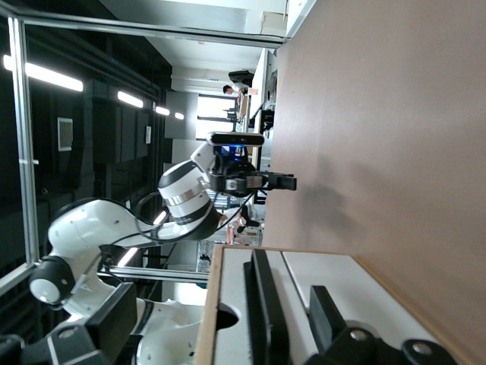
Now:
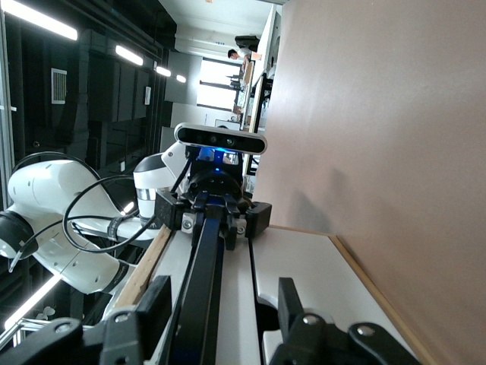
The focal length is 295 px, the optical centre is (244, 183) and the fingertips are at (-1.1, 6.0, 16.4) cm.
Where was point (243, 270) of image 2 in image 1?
[286, 282]
